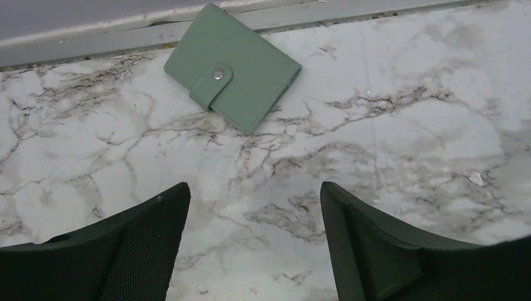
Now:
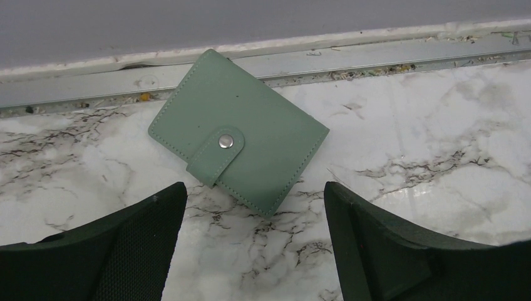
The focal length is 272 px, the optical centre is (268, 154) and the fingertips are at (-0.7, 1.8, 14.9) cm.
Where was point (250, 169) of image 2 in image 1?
[236, 96]
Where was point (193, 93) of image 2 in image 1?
[196, 38]
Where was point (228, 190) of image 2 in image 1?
[220, 113]
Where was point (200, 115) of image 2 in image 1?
[201, 55]
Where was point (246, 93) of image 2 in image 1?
[237, 38]
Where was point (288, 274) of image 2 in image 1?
[265, 182]
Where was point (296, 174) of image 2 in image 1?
[270, 99]
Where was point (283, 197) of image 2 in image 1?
[261, 119]
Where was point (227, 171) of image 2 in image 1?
[219, 97]
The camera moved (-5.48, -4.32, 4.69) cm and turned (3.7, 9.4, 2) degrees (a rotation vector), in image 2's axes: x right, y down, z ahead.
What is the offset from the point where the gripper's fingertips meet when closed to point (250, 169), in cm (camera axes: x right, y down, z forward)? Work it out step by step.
Same point in image 1: (236, 96)
Lens distortion: small
Corrected for the turn = (236, 96) rotated by (-3.7, -9.4, -2) degrees = (188, 114)
Parallax in x = 188 - 250 = -62 px
Pixels from centre = 188 - 268 = -80 px
Depth = (focal length · move right - pixels from centre · move ahead) / parallax = (272 · (-5.48) - (-80) · 4.69) / (-62) = (-1490.56 - (-375.2)) / (-62) = -1115.36 / (-62) = 18.0 cm
Right of the camera = (x - centre x) · depth / focal length = (250 - 268) · 18.0 / 272 = -1.2 cm
Down from the camera = (y - centre y) · depth / focal length = (169 - 154) · 18.0 / 272 = 1.0 cm
From the fingertips = (right, down, depth) - fingertips = (-1.2, 1.0, 18.0) - (-0.7, 1.8, 14.9) = (-0.5, -0.8, 3.1) cm
Is that point where the fingertips would close? no
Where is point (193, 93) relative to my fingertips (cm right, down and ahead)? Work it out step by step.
Same point in image 1: (196, 38)
Lens distortion: small
Corrected for the turn = (196, 38) rotated by (-3.7, -9.4, -2) degrees = (144, 55)
Parallax in x = 144 - 193 = -49 px
Pixels from centre = 144 - 268 = -124 px
Depth = (focal length · move right - pixels from centre · move ahead) / parallax = (272 · (-5.48) - (-124) · 4.69) / (-49) = (-1490.56 - (-581.56)) / (-49) = -909 / (-49) = 18.6 cm
Right of the camera = (x - centre x) · depth / focal length = (193 - 268) · 18.6 / 272 = -5.1 cm
Down from the camera = (y - centre y) · depth / focal length = (93 - 154) · 18.6 / 272 = -4.2 cm
From the fingertips = (right, down, depth) - fingertips = (-5.1, -4.2, 18.6) - (-0.7, 1.8, 14.9) = (-4.4, -6.0, 3.7) cm
Is that point where the fingertips would close? no
